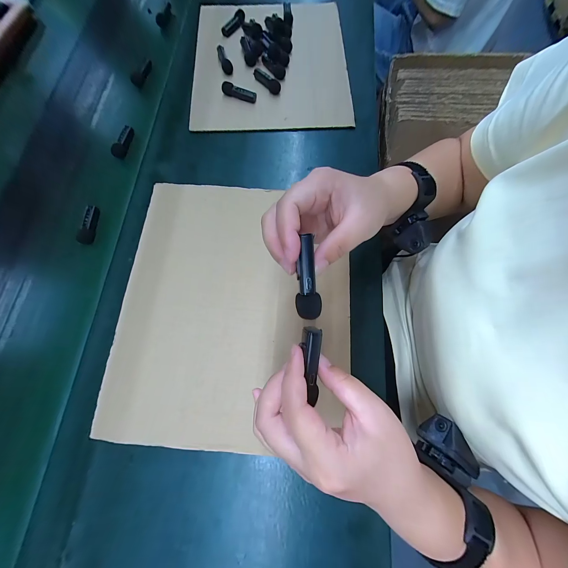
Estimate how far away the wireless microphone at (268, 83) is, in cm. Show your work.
Edge pixels: (254, 69), (280, 92)
True span across the line of sight ≈ 6.5 cm
Span in pixels = √((280 − 254)² + (92 − 69)²) = 35 px
Focal length ≈ 240 px
Depth = focal length × true span / span in pixels = 240 × 6.5 / 35 = 44.6 cm
